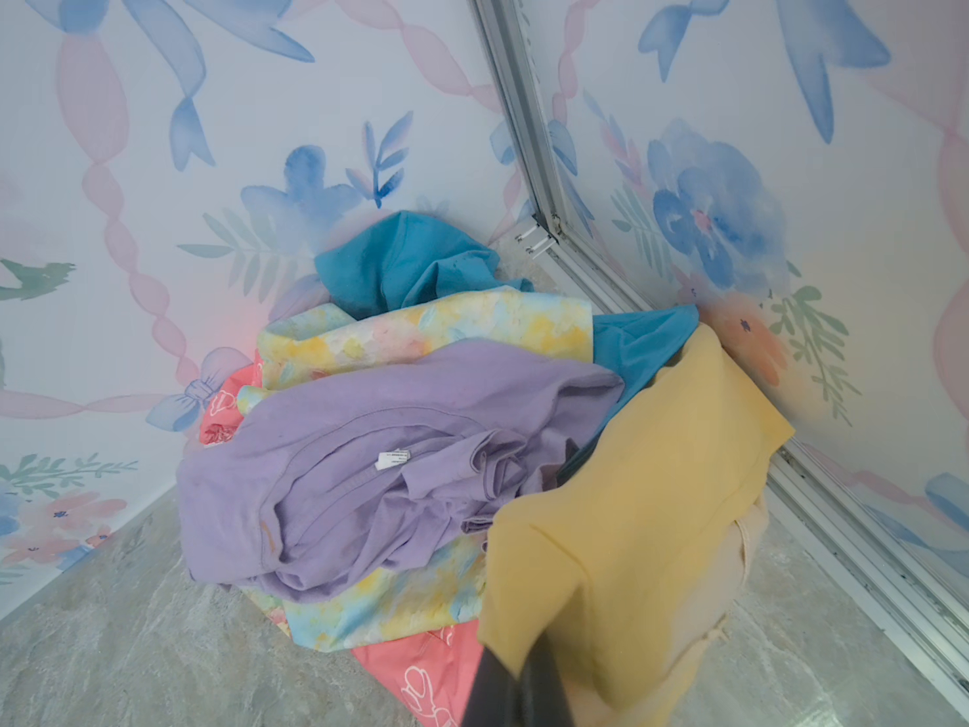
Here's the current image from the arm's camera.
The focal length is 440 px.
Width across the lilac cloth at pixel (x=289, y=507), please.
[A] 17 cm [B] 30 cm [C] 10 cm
A
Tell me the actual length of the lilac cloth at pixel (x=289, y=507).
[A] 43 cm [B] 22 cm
A
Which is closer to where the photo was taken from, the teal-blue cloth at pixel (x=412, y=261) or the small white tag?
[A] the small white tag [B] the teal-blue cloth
A
